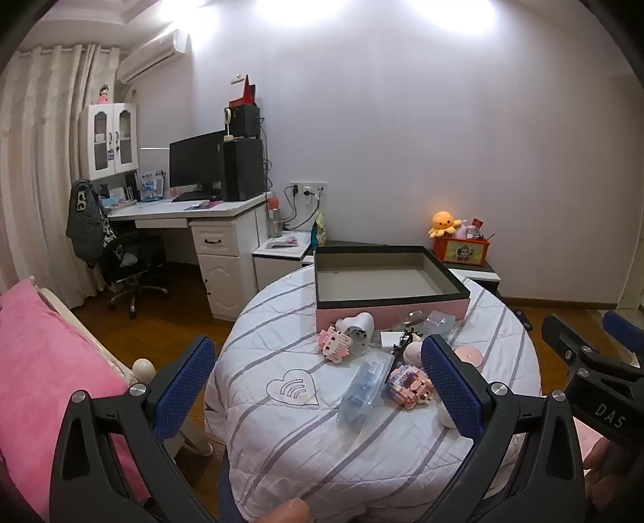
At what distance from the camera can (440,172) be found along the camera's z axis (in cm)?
133.7

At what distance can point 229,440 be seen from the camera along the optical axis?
0.817ft

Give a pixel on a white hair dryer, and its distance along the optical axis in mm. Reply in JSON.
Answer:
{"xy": [358, 328], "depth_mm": 342}

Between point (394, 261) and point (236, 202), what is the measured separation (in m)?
1.070

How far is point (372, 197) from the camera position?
151.4 centimetres

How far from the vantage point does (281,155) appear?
1.530 metres

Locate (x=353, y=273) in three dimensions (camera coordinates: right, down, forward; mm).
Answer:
(87, 20, 578)

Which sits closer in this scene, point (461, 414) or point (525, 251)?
point (461, 414)

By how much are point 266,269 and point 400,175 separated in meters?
1.011

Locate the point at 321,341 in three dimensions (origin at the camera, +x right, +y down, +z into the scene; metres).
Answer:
(0.008, 0.114, 0.357)

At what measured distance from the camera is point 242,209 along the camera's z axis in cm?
125.7

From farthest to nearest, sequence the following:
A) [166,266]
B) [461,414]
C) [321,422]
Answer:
[166,266], [321,422], [461,414]

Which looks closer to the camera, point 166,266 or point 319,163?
point 319,163

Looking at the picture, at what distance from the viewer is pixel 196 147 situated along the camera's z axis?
145.9 cm

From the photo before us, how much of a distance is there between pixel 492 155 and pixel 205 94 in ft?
6.848

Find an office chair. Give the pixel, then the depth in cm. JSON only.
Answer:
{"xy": [133, 262], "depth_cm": 142.2}

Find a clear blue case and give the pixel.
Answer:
(362, 392)

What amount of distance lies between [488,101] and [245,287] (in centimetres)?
194.7

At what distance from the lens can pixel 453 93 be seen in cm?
108.9

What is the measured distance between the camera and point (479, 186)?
4.255 feet

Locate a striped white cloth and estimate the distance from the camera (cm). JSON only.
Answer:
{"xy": [282, 443], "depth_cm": 22.3}
